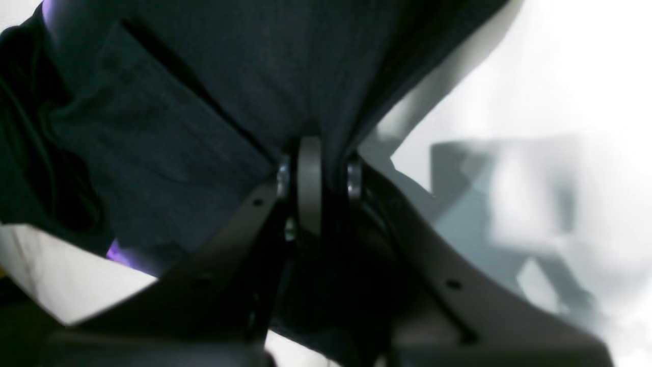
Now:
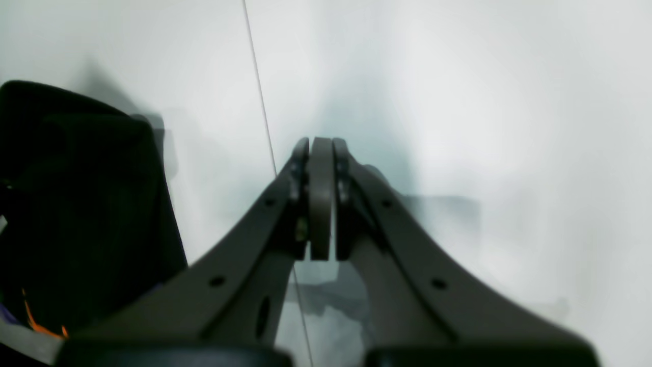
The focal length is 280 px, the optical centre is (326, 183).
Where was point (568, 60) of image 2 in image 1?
out of view
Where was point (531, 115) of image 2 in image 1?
out of view
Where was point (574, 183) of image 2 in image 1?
out of view
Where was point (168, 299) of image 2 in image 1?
on the gripper
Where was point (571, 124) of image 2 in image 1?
out of view
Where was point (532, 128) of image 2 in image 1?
out of view
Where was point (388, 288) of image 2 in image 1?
on the gripper
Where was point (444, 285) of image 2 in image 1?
on the gripper
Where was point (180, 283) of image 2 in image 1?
on the gripper
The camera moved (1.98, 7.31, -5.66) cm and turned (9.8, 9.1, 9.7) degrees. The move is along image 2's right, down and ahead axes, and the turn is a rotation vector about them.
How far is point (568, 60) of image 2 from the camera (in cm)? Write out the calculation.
Match in image 1: out of view, so can't triangulate
Estimated depth ~ 13.3 cm
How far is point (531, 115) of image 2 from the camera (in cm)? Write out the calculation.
Match in image 1: out of view, so can't triangulate
Estimated depth ~ 14.0 cm
